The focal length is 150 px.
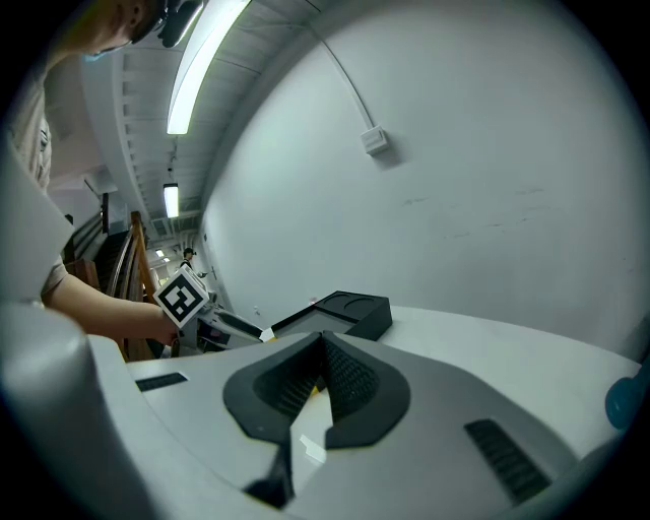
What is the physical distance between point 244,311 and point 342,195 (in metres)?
2.237

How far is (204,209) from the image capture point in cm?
243.1

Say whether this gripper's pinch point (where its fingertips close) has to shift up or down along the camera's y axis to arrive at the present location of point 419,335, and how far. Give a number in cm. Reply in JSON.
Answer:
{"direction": "down", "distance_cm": 12.5}

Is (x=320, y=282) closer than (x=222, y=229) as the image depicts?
Yes

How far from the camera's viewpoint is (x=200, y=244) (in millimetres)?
3410

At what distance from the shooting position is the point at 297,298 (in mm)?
1116

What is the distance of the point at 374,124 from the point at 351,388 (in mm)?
766

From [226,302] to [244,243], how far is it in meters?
2.117

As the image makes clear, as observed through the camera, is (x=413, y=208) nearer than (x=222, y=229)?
Yes

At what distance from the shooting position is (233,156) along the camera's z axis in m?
1.293

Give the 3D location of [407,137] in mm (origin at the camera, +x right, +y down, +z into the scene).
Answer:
(297, -441, 440)

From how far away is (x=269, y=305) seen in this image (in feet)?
4.777

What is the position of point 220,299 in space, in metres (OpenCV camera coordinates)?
(-2.513, 0.983, 3.171)

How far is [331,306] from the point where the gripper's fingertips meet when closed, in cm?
33.2

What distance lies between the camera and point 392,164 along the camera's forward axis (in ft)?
1.664

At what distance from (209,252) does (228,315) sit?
3392mm

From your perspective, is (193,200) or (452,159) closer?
(452,159)

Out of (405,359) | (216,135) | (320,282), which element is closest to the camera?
(405,359)

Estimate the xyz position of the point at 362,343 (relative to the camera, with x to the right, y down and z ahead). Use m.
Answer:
(0.022, 0.053, 0.087)

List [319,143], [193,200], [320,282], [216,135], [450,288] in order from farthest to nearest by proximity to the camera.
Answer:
[193,200]
[216,135]
[320,282]
[319,143]
[450,288]

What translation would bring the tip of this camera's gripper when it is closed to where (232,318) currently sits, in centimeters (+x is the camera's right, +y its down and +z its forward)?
(-18.7, 7.1, 16.8)

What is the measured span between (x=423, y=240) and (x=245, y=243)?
1.524 meters

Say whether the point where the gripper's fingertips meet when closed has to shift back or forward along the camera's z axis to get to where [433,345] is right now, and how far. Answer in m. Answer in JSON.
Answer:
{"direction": "forward", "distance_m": 0.147}

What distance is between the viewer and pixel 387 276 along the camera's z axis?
0.645m

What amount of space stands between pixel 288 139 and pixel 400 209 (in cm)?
77.6

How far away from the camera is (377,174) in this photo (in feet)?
1.823

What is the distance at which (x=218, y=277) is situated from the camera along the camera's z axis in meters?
2.719
